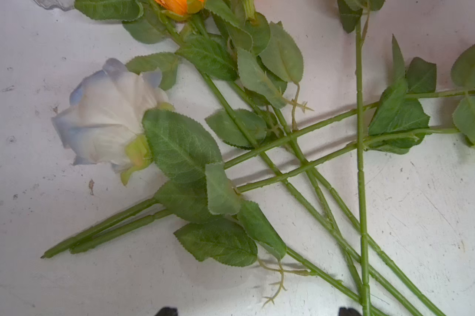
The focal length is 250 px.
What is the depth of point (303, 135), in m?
0.226
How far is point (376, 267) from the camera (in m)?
0.212
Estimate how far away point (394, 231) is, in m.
0.223
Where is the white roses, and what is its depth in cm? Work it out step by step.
Position in the image: (109, 115)
Edges: (92, 163), (130, 71)
Size in pixels = √((130 - 92)² + (163 - 71)²) = 100 px
Real size ≈ 5.6 cm
Depth = focal length · real size / size in pixels = 250 · 5.6 / 100 = 14.0 cm
